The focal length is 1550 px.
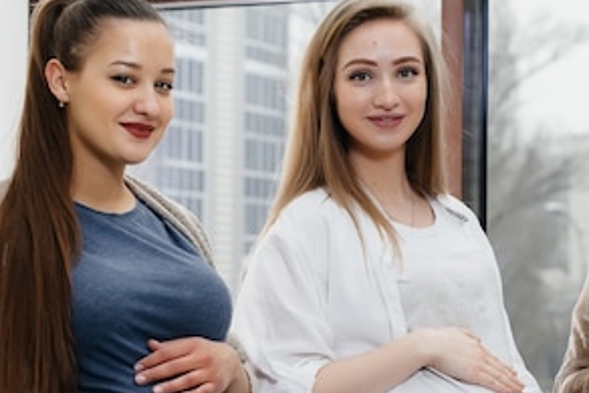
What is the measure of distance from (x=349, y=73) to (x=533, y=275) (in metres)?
1.18

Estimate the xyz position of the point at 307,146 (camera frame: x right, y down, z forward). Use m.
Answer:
(0.02, -0.07, 2.19)

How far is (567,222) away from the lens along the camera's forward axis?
318 centimetres

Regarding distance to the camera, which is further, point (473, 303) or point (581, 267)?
point (581, 267)

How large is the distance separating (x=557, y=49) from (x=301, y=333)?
4.38ft

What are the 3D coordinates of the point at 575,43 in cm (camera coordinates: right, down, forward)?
(58, -31, 319)

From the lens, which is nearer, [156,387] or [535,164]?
[156,387]

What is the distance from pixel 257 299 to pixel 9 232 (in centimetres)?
41

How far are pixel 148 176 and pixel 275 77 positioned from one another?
37 centimetres

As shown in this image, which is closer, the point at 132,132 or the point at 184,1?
the point at 132,132

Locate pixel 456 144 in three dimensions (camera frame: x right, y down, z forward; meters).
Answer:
(0.33, -0.11, 3.17)

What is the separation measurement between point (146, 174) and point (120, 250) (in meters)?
1.67

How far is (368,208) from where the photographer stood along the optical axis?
2.13m

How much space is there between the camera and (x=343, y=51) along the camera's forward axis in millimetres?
2164

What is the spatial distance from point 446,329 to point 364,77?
37 centimetres

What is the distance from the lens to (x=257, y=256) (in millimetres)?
2140

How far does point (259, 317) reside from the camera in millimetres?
2124

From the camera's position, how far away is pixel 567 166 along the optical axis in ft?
10.5

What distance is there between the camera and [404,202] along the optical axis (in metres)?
2.22

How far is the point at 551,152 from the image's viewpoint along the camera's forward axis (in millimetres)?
3204

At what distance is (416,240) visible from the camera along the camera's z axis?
214 cm
